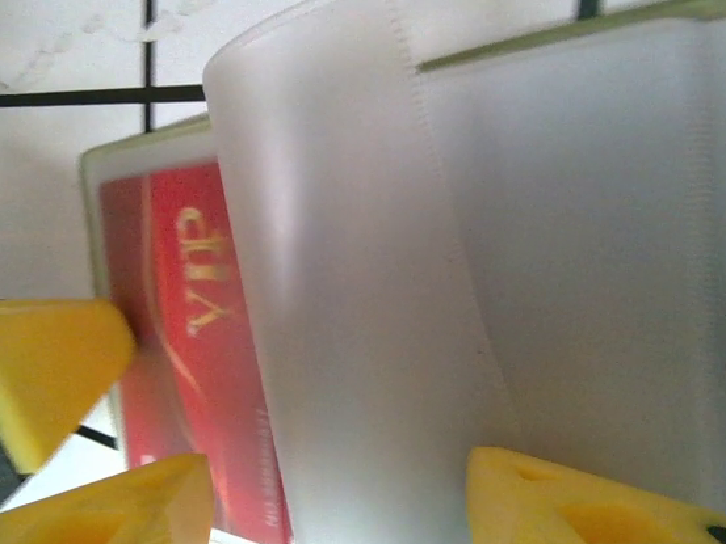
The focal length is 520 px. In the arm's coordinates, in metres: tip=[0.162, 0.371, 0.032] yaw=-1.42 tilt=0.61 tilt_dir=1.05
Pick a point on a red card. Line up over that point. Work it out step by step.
Red card: pixel (180, 362)
Spot straight below the gripper: (356, 462)
Offset right in the picture ≈ -0.051 m
Offset up in the picture ≈ 0.014 m
Picture right, in the arm's axes = (cos(yaw), sin(yaw)) = (cos(-1.42), sin(-1.42)) = (0.150, -0.989)
Picture up, in the arm's axes = (-sin(yaw), cos(yaw)) = (0.989, 0.150)
Move = offset right × picture right + offset up × picture up = -0.051 × (0.150, -0.989) + 0.014 × (0.989, 0.150) = (0.006, 0.053) m
Goal = tip + move = (0.162, 0.371) + (0.006, 0.053) = (0.168, 0.424) m
Distance to move = √(0.006² + 0.053²) = 0.053 m
Lined up to begin with (within 0.02 m)? 0.053 ≥ 0.02, so no
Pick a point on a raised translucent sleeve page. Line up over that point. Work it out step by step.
Raised translucent sleeve page: pixel (352, 336)
Spot straight below the gripper: (356, 462)
Offset right in the picture ≈ -0.001 m
Offset up in the picture ≈ 0.024 m
Picture right, in the arm's axes = (cos(yaw), sin(yaw)) = (cos(-1.42), sin(-1.42)) = (0.150, -0.989)
Picture up, in the arm's axes = (-sin(yaw), cos(yaw)) = (0.989, 0.150)
Move = offset right × picture right + offset up × picture up = -0.001 × (0.150, -0.989) + 0.024 × (0.989, 0.150) = (0.024, 0.005) m
Goal = tip + move = (0.162, 0.371) + (0.024, 0.005) = (0.186, 0.376) m
Distance to move = √(0.024² + 0.005²) = 0.025 m
Lined up to begin with (within 0.02 m)? 0.025 ≥ 0.02, so no
